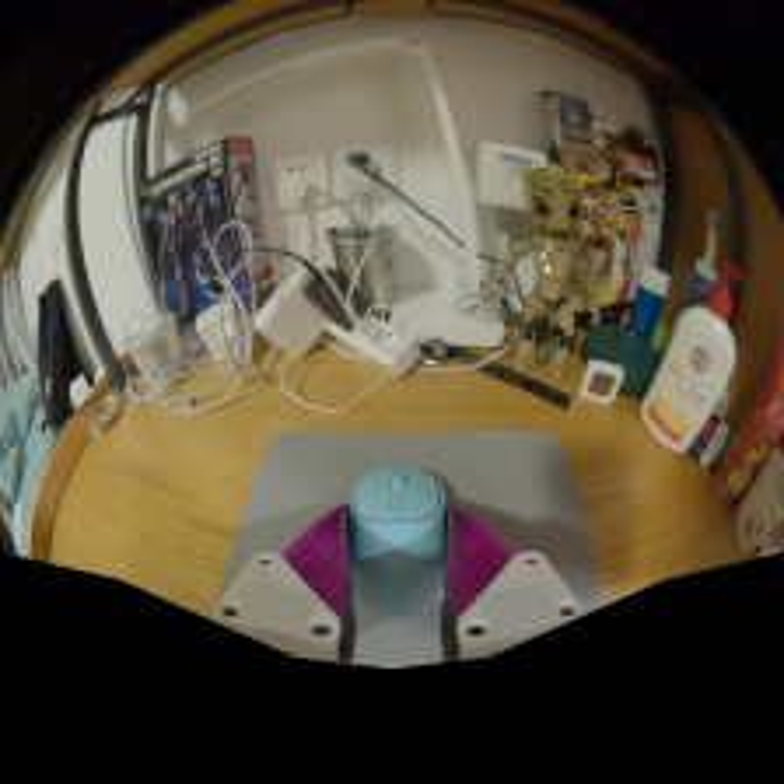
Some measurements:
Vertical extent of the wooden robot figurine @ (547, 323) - 8.5 inches
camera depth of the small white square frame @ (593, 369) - 10.4 inches
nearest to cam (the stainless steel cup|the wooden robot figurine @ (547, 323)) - the wooden robot figurine
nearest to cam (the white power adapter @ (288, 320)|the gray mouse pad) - the gray mouse pad
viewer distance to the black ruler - 11.3 inches
